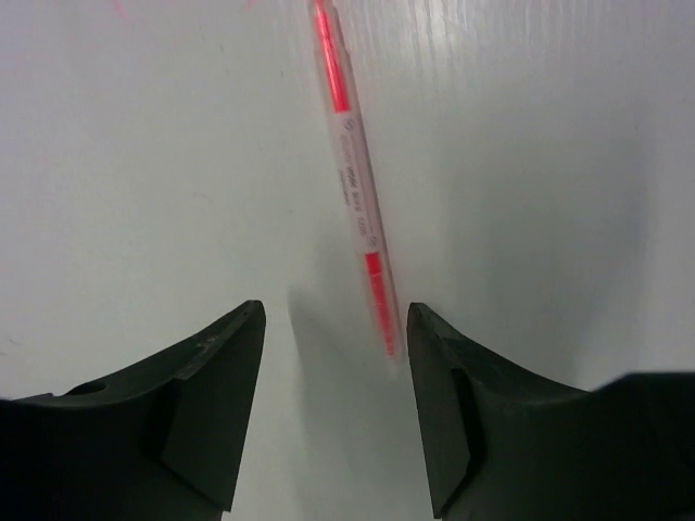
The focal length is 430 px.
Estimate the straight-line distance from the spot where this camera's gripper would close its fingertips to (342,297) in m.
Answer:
0.02

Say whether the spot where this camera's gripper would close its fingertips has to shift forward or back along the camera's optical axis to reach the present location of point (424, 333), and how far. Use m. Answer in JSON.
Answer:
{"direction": "back", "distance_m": 0.029}

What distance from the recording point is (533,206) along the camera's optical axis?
0.454 ft

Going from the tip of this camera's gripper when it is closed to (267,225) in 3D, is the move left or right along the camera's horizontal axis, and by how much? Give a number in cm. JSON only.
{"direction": "left", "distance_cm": 2.7}

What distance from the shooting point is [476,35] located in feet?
0.41

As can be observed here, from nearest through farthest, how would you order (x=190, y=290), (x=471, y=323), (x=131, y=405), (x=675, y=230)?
(x=131, y=405)
(x=675, y=230)
(x=471, y=323)
(x=190, y=290)

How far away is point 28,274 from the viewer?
214 millimetres

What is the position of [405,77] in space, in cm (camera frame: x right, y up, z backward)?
(1.8, 6.0, -13.5)

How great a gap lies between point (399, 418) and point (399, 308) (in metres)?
0.05

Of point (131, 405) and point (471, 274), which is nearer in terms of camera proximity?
point (131, 405)

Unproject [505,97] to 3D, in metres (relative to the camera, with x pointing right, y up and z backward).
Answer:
(0.048, 0.052, -0.130)

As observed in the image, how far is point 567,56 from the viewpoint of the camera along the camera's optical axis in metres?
0.12

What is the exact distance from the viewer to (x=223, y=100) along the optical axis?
0.507 feet

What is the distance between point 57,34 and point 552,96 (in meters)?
0.18

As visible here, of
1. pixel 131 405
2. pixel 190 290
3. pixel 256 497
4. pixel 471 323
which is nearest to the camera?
pixel 131 405

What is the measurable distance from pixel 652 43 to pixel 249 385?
0.15 meters

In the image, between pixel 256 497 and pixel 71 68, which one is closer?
pixel 71 68

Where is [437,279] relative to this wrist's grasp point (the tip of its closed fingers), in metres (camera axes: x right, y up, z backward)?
(0.038, 0.011, -0.007)

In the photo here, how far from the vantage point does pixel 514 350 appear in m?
0.16

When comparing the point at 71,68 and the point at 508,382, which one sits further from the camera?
the point at 71,68

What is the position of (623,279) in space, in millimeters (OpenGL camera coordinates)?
(90, -4, -139)

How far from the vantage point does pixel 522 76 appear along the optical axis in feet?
0.41

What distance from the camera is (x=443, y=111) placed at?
13.6 centimetres

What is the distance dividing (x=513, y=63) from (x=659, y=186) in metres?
0.06

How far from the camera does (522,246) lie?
144 millimetres

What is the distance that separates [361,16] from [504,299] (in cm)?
10.6

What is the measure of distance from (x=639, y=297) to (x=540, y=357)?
3.8 centimetres
